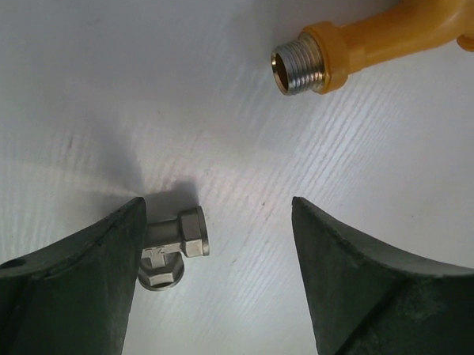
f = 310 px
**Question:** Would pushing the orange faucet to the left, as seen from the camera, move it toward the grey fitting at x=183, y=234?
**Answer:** Yes.

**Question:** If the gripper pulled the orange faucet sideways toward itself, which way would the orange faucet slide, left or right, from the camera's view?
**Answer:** Left.

